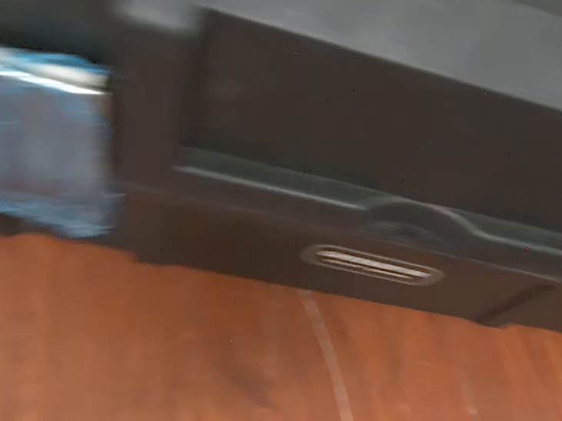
Comparing how far the spot at (x=477, y=260) and the spot at (x=224, y=124) are from the camera, the farther is the spot at (x=477, y=260).
The spot at (x=150, y=217) is at a depth of 0.20 m.
The camera is separated from the spot at (x=6, y=301) by 0.24 m.
The spot at (x=555, y=292) lies at a distance from the spot at (x=150, y=217) of about 0.17 m.
The distance from the camera to the spot at (x=555, y=292) is 0.21 m.
